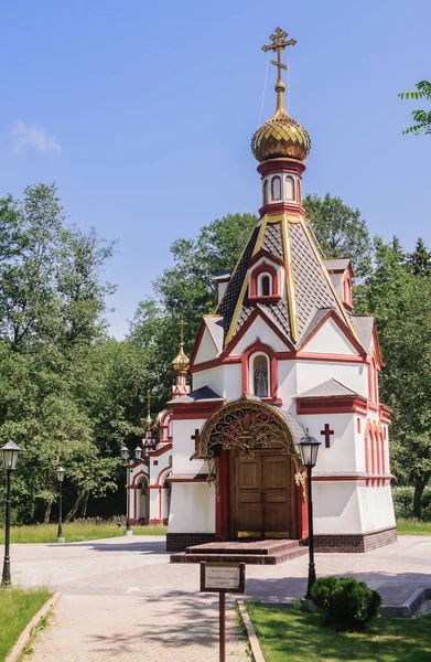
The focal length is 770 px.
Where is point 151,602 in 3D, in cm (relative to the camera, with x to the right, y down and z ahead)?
(-98, 417, 1177)

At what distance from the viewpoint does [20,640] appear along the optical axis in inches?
360

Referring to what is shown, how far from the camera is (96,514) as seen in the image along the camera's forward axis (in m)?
47.0

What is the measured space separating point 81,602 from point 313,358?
1038 centimetres

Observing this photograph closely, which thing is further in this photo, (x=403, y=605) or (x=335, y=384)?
(x=335, y=384)

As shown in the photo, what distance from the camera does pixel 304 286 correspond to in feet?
71.3

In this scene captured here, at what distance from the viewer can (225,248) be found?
42344mm

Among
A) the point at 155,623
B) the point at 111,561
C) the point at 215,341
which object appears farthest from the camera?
the point at 215,341

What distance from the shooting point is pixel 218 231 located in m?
42.6

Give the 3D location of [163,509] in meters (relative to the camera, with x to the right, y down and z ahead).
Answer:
(-2.72, 9.34, 40.22)

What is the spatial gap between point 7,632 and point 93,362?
35.9 metres

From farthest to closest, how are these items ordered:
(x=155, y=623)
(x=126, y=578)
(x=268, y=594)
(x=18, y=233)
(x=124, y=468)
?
(x=124, y=468), (x=18, y=233), (x=126, y=578), (x=268, y=594), (x=155, y=623)

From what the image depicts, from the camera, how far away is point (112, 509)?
4678cm

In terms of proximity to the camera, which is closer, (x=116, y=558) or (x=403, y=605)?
(x=403, y=605)

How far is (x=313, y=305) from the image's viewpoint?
70.4 ft

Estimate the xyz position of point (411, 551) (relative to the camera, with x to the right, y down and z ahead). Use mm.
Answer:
(5017, 5623, 19609)

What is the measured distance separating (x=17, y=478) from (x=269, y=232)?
18559 millimetres

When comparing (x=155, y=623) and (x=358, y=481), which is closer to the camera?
(x=155, y=623)

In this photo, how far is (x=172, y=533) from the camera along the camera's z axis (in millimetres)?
20344

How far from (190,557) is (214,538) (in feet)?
8.59

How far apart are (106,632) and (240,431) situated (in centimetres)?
947

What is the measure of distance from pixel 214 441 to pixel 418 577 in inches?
253

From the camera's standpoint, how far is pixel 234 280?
2284 cm
